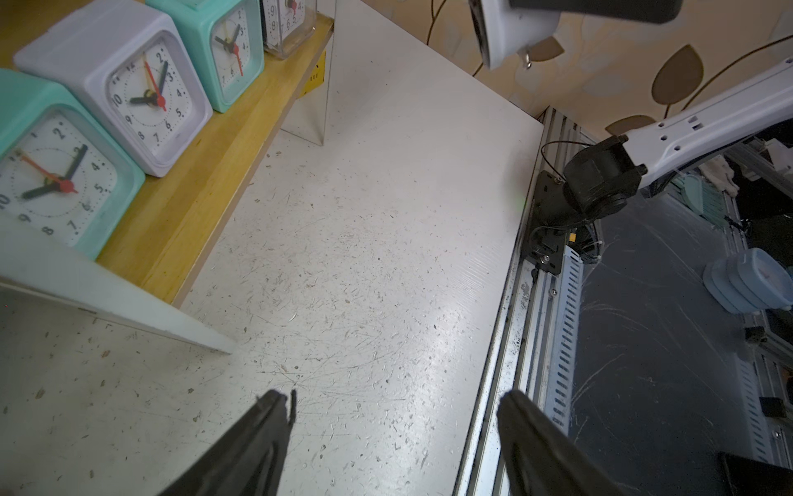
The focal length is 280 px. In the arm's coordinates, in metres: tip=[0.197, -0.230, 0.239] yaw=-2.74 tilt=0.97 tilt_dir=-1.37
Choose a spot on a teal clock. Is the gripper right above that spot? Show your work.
Teal clock: at (70, 178)
Where the gripper would land: (334, 399)
Gap right in the picture ≈ -0.146 m
Gap up in the picture ≈ 0.086 m
Picture right, in the arm's axes = (cos(yaw), sin(yaw)) = (cos(-2.74), sin(-2.74)) = (-0.920, -0.391)
Picture up, in the arm's axes = (-sin(yaw), cos(yaw)) = (0.391, -0.920)
Move = gap right · picture right + gap up · picture up = -0.146 · (-0.920, -0.391) + 0.086 · (0.391, -0.920) = (0.168, -0.022) m
New position = tip + move = (0.197, -0.230) + (0.168, -0.022) = (0.365, -0.252) m
Distance to move = √(0.168² + (-0.022)²) = 0.169 m
Lined up (within 0.02 m)? 0.169 ≥ 0.02, so no
